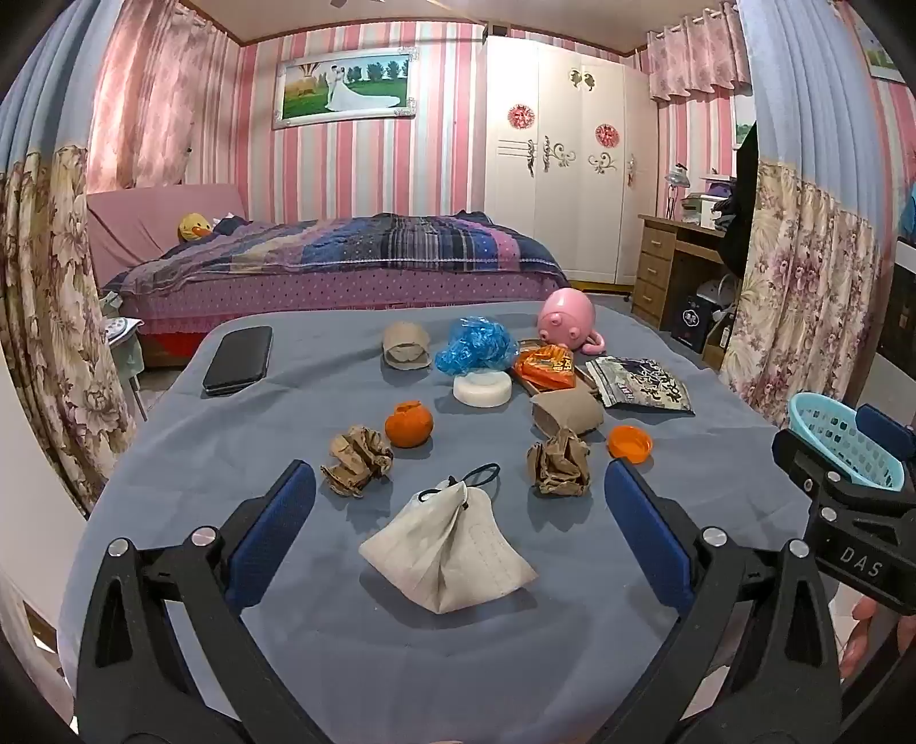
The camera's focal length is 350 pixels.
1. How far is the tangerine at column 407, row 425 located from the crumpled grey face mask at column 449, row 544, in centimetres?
11.6 centimetres.
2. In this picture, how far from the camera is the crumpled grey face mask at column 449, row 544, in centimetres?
18.1 centimetres.
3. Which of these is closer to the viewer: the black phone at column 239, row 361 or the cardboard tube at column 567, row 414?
The cardboard tube.
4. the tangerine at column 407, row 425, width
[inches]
1.6 inches.
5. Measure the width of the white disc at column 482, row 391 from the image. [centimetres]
5.8 centimetres.
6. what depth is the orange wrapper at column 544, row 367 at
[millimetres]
373 millimetres.
